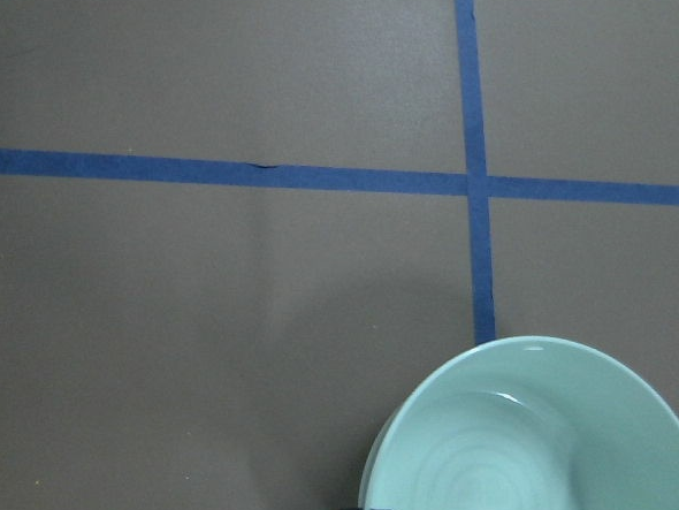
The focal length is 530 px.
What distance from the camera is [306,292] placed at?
8.47 inches

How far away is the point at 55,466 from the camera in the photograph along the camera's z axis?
0.631ft

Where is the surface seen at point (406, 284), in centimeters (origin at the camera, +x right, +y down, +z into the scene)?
(2.8, 1.3, 22.4)

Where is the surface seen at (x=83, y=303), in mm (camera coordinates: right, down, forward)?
(-96, 18, 198)

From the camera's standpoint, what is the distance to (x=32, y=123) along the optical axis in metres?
0.20

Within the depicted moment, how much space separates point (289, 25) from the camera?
0.755ft

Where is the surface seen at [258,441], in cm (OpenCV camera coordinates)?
(-3.1, 7.1, 20.4)

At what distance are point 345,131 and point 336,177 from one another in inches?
0.81

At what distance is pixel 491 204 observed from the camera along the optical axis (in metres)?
0.24

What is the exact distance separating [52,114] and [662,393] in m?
0.29

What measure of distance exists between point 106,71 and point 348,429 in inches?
6.78

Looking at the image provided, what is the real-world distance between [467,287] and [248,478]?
0.387 feet

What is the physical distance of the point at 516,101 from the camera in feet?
0.81

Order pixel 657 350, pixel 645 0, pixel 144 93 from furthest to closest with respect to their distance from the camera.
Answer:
pixel 645 0, pixel 657 350, pixel 144 93

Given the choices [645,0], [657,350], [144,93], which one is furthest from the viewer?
[645,0]

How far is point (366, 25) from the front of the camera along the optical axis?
23.8 cm

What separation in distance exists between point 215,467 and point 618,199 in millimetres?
215

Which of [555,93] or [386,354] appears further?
[555,93]

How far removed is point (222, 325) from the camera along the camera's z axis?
0.21 meters

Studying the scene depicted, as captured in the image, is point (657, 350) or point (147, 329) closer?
point (147, 329)

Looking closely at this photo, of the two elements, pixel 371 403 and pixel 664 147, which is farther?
pixel 664 147

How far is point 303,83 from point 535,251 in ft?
0.41

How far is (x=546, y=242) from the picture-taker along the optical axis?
0.24 meters
